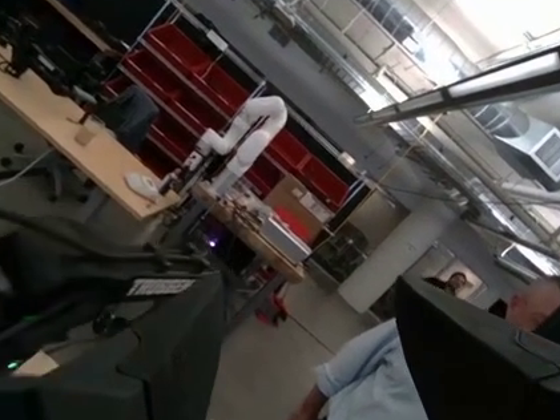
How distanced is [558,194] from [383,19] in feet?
6.975

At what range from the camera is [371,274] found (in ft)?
17.398

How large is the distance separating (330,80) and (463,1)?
1.753 meters

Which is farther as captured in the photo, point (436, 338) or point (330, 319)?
point (330, 319)

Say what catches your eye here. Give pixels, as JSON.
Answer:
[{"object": "person", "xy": [381, 380]}]

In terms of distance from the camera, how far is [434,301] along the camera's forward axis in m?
0.089

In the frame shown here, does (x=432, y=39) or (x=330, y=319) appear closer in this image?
(x=432, y=39)

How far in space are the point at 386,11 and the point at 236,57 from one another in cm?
169.9

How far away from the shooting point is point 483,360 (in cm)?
7.0

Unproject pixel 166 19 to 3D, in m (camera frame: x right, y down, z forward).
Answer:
(-1.205, -2.030, 4.615)

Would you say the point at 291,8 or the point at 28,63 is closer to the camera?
the point at 28,63

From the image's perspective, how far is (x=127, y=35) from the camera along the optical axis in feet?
14.966

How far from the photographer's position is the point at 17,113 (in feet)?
6.350

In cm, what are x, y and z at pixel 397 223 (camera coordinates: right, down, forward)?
(143.5, 17.4, 529.2)

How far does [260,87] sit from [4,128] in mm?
2454

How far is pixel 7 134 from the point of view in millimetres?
3276

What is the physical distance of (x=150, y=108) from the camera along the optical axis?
11.073 ft

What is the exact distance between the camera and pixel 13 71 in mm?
2204
